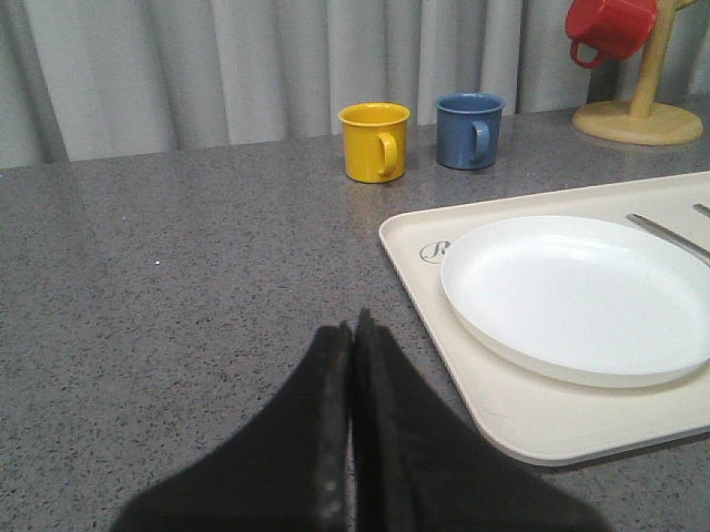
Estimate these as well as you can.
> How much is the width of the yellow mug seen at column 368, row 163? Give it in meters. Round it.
0.07 m, roughly.
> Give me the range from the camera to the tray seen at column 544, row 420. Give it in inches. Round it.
Maybe 12 in.
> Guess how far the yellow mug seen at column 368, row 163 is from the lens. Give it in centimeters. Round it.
I'd say 58 cm.
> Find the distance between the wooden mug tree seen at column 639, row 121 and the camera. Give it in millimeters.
Its depth is about 701 mm.
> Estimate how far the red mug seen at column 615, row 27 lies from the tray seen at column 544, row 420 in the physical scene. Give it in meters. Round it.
I'd say 0.50 m.
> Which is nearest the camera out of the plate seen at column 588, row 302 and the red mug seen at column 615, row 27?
Looks like the plate.
